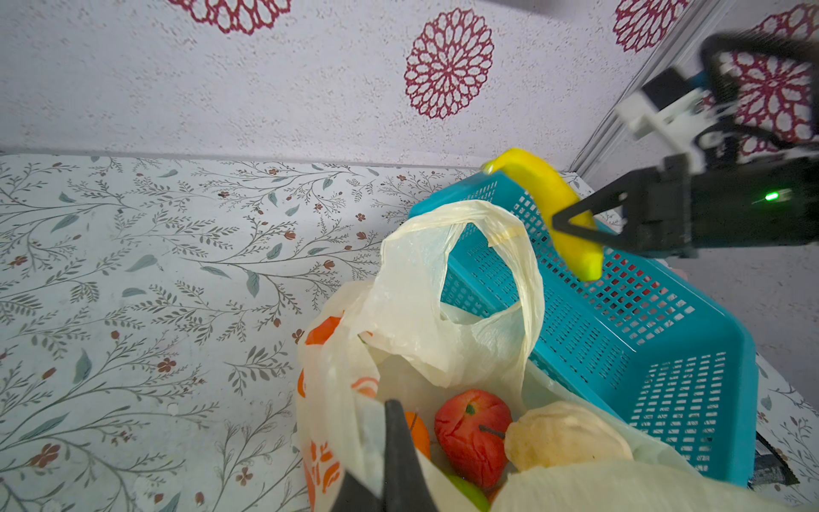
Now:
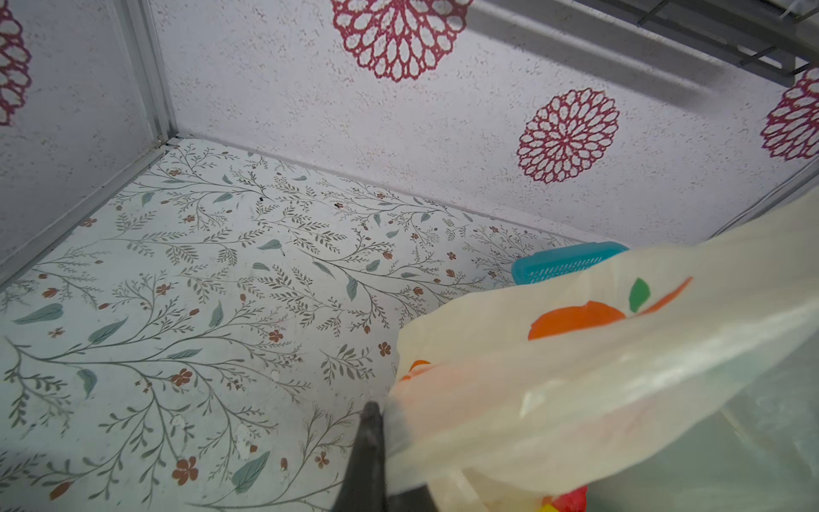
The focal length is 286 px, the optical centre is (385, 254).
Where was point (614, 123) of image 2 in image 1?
[490, 42]
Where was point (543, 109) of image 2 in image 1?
[418, 39]
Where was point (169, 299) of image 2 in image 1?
[8, 369]
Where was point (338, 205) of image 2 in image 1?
[223, 194]
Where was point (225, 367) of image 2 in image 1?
[104, 422]
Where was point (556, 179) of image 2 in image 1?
[450, 112]
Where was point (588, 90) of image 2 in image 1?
[456, 10]
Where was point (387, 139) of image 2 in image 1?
[261, 105]
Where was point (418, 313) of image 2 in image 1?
[331, 287]
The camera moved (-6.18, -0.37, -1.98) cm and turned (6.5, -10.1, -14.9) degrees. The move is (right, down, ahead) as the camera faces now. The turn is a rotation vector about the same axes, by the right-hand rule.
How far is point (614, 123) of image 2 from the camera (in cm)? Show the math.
Same point in image 1: (490, 42)
Lens distortion: small, but non-square pixels can throw off triangulation
Estimated depth ≈ 51.2 cm
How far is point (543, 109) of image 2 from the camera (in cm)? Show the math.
Same point in image 1: (418, 39)
Lens distortion: small, but non-square pixels can throw off triangulation
Estimated depth ≈ 50.2 cm
